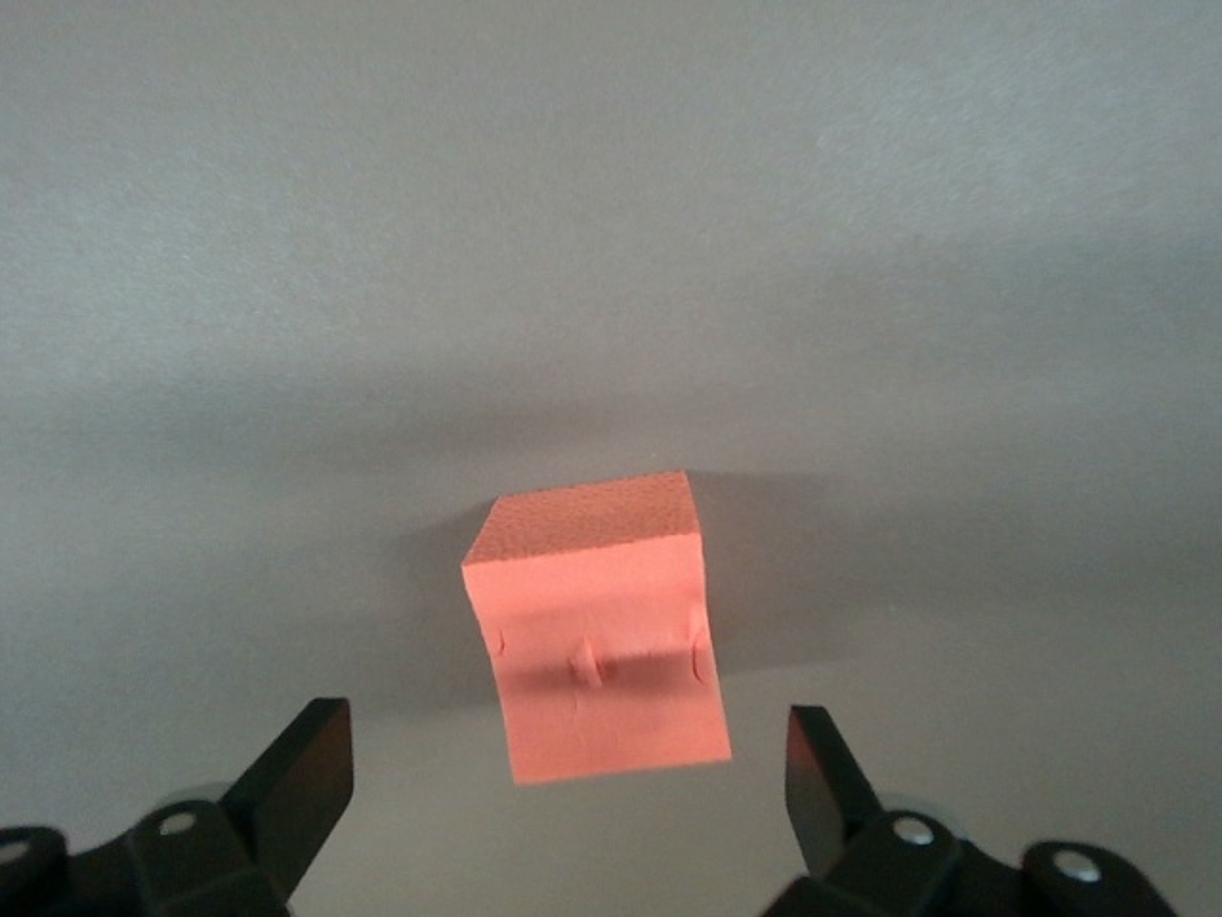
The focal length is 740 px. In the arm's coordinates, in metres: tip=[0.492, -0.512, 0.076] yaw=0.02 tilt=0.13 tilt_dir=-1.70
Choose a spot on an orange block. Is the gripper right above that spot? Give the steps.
Orange block: at (602, 631)
Spot straight below the gripper: (575, 712)
Offset right in the image ≈ 0.006 m
Offset up in the image ≈ 0.021 m
Image right, in the arm's axes = (cos(yaw), sin(yaw)) = (cos(0.02), sin(0.02)) = (1.000, 0.020)
Image up, in the arm's axes = (-sin(yaw), cos(yaw)) = (-0.020, 1.000)
Move = offset right * image right + offset up * image up = 0.006 * (1.000, 0.020) + 0.021 * (-0.020, 1.000) = (0.006, 0.021) m
Goal = tip + move = (0.492, -0.512) + (0.006, 0.021) = (0.498, -0.491) m
Length of the move = sqrt(0.006^2 + 0.021^2) = 0.022 m
Lined up (within 0.02 m)? 0.022 >= 0.02, so no
